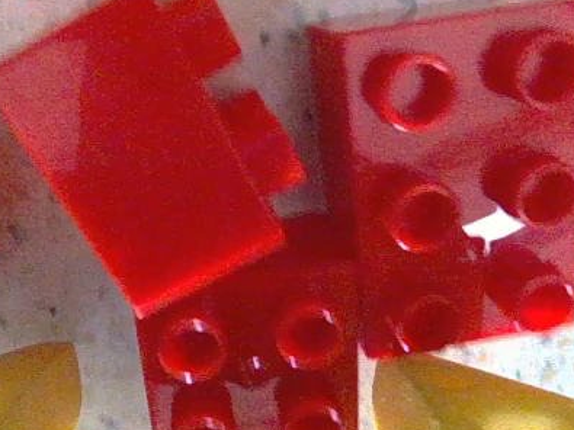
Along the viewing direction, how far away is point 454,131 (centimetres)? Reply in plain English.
The z-distance from the camera to point 454,131 is 7.6cm.

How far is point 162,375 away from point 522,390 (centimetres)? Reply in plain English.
Between point 162,375 and point 522,390, the distance is 4.9cm.

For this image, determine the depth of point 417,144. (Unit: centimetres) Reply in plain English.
Point 417,144 lies at roughly 7.6cm from the camera.

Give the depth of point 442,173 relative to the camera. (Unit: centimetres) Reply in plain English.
The depth of point 442,173 is 7.8cm.

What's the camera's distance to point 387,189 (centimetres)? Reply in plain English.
Point 387,189 appears at a camera distance of 7.7cm.

